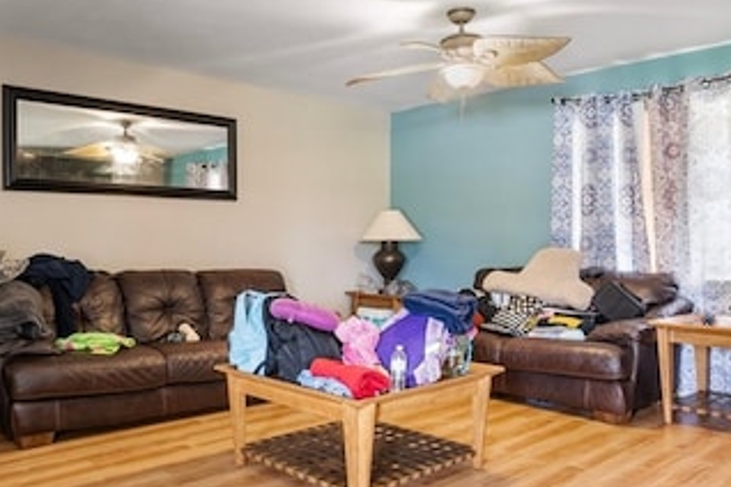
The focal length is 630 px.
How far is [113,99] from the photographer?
4.31m

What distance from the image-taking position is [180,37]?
387 cm

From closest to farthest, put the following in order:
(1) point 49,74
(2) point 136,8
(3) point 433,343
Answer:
(3) point 433,343
(2) point 136,8
(1) point 49,74

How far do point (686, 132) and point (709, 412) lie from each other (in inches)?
71.5

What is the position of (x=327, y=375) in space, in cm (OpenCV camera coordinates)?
(-16, 54, 252)

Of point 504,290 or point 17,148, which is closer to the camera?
point 17,148

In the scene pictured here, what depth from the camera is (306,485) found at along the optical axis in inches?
104

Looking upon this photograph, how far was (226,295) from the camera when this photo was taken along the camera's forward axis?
441cm

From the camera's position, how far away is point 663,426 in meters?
3.63

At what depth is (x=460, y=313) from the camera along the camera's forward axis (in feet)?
9.09

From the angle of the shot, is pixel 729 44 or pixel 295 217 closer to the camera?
pixel 729 44

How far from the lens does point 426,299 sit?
2.79 m

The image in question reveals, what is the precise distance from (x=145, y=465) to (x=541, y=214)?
11.5ft

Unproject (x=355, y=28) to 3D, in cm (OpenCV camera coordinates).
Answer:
(-7, -128, 376)

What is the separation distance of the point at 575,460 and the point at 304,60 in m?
3.07

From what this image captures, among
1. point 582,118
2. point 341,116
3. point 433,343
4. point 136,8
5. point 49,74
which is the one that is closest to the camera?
point 433,343

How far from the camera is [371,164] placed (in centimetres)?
604

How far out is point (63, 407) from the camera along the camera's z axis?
10.3 ft

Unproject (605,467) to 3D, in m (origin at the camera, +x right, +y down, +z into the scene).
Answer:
(1.10, 1.04, 2.91)

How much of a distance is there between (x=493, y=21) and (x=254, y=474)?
8.96 feet

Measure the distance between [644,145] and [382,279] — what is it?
2.52 m

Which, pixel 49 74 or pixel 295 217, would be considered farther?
pixel 295 217

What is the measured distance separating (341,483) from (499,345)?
6.32 ft
